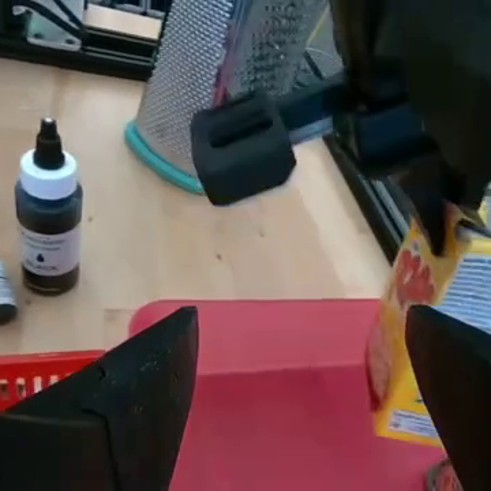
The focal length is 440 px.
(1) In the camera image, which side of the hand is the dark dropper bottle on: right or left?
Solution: Left
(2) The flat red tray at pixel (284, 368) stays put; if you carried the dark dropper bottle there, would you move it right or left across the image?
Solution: Right
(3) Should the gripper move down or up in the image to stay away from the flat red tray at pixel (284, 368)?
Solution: Up
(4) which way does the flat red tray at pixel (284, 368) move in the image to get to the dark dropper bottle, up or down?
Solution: Up
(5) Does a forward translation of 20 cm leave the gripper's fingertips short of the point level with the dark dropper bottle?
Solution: No
